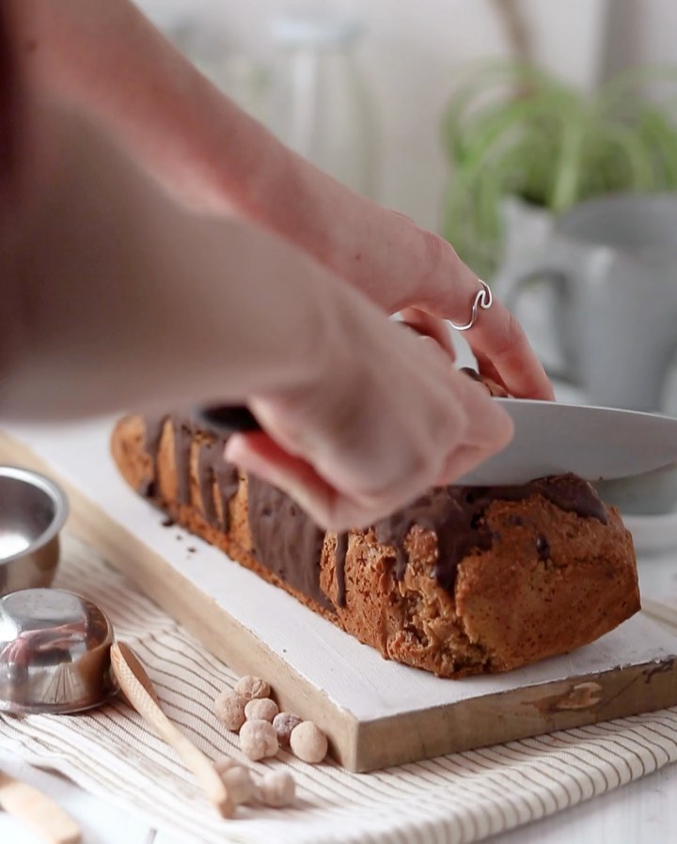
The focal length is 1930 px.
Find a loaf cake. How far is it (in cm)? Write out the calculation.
Location: (409, 557)
Edge pixels: (123, 475), (635, 610)
Span in the image = sqrt((635 - 123)^2 + (610 - 475)^2) = 529 px
True span: about 20.0 cm
Depth = focal length * true span / span in the image = 1930 * 20.0 / 529 = 73.0 cm
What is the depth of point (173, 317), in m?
0.509
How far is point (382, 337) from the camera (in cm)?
54.9
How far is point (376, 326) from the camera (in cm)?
54.8
